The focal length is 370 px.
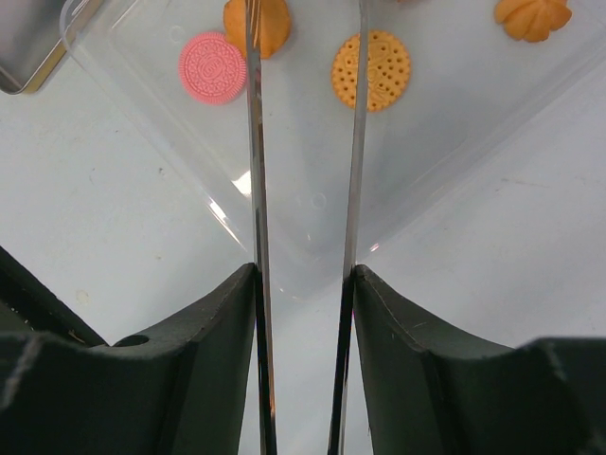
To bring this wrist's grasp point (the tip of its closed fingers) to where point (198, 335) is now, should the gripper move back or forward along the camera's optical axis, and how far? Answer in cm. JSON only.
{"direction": "back", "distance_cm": 7.0}

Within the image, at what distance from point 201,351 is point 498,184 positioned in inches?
9.16

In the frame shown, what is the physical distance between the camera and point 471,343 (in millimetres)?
72

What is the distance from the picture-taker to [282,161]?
0.252 m

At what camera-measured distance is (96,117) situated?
25.6cm

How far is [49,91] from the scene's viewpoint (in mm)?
255

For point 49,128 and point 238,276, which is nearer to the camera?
point 238,276

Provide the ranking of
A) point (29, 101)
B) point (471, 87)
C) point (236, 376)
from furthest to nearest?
point (29, 101) → point (471, 87) → point (236, 376)

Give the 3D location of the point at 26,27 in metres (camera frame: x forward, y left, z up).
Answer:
(0.247, 0.189, 0.136)

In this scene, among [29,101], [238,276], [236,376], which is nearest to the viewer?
[236,376]

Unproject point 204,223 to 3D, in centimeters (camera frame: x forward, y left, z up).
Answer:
(26.6, 7.4, 0.5)

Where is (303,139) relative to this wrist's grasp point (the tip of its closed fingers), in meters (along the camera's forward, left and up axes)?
(0.098, 0.001, 0.077)

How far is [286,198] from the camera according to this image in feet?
0.843

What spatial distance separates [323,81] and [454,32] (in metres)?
0.086

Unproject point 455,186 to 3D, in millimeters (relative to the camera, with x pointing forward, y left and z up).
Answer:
(246, -99, 29)

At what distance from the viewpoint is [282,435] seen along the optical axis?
0.296 metres

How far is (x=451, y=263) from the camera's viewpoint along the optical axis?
0.257m

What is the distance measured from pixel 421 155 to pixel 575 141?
0.318ft

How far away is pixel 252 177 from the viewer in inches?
10.09

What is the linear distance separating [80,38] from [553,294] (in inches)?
14.50

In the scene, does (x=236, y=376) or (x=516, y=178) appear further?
(x=516, y=178)

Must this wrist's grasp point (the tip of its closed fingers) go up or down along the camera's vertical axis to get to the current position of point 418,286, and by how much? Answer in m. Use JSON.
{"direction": "down", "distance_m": 0.023}

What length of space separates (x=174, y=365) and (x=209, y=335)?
21mm

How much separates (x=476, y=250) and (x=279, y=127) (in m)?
0.158

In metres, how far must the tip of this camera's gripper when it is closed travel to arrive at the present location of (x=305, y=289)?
0.123

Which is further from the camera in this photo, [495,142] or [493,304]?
[493,304]

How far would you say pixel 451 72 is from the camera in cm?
23.2
